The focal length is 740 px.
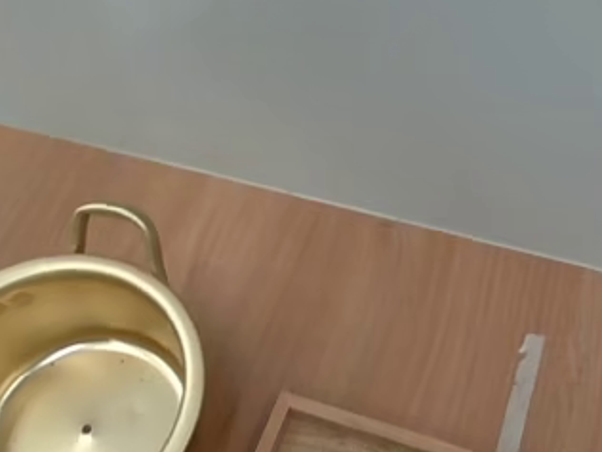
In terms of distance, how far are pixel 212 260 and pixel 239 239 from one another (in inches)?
0.93

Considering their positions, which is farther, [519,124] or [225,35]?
[225,35]

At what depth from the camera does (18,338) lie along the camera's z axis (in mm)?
446

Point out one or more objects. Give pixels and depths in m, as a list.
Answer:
- open pot (48, 416): 0.446 m

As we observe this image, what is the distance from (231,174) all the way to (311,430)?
20.6 cm

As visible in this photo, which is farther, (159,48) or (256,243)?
(256,243)

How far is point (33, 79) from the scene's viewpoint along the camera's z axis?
0.534 m

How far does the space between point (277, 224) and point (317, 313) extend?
7.8 centimetres

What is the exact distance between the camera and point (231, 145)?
0.513 meters

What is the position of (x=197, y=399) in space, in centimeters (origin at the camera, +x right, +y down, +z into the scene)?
(-5.2, 8.7, 36.8)

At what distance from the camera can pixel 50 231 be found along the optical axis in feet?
1.757

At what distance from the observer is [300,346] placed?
1.510ft

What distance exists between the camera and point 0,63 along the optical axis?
534 mm

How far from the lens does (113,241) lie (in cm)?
52.4

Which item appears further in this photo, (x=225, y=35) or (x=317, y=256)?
(x=317, y=256)

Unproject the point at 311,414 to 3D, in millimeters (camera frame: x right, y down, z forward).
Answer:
(6, 106, 408)

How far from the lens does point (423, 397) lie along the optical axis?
43.1 cm

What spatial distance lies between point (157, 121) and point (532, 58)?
0.267 m
